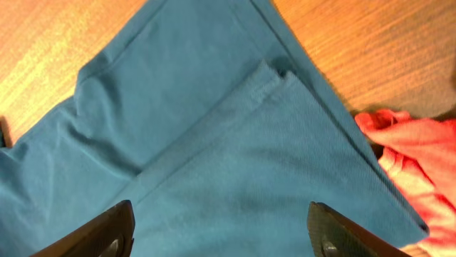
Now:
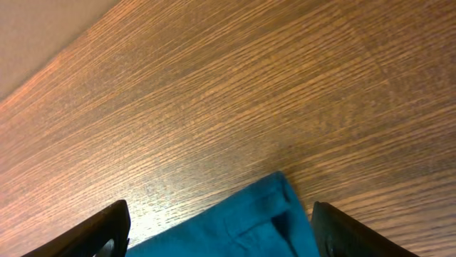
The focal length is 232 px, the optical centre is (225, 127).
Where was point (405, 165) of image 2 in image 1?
out of view
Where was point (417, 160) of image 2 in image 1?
out of view
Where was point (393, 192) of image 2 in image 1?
out of view
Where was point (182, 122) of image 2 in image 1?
out of view
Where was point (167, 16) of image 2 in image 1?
out of view
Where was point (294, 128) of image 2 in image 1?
out of view
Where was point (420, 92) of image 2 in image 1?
out of view
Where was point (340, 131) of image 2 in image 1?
out of view
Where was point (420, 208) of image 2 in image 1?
out of view
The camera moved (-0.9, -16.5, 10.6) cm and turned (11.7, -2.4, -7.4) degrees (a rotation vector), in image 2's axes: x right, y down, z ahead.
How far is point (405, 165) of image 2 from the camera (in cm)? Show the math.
Same point in image 1: out of view, so can't triangulate
Depth by eye ≈ 12.2 cm
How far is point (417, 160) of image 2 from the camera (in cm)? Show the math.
Same point in image 1: out of view, so can't triangulate
Depth by eye ≈ 12.0 cm
